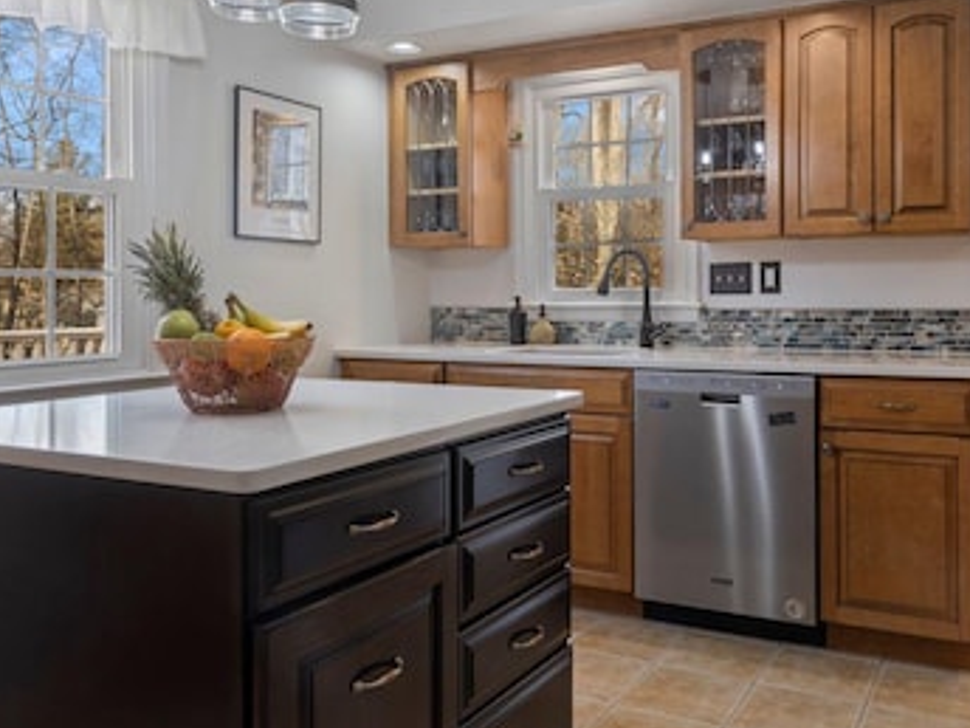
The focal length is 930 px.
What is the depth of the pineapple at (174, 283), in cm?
190.7
